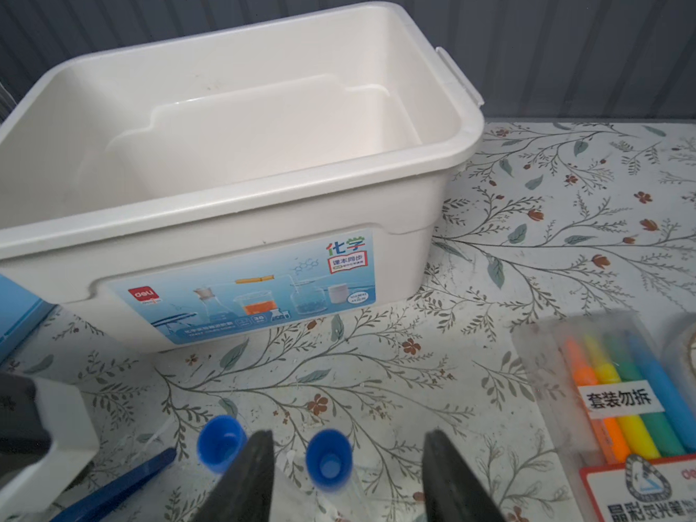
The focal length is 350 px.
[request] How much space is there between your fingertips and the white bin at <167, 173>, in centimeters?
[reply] Around 39.5 centimeters
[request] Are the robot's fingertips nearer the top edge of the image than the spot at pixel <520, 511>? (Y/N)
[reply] Y
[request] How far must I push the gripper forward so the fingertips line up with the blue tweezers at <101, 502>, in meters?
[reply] Around 0.084 meters
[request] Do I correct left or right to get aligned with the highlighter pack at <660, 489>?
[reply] Right
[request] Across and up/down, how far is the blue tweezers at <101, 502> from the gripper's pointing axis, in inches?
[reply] Left: 6.7 inches / down: 6.7 inches
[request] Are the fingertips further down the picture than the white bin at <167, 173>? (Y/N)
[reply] Y
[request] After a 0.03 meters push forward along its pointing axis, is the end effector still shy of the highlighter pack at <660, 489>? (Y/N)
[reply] Y
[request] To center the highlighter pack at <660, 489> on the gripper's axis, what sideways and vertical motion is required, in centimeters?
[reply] Right: 19.1 centimeters / down: 13.1 centimeters
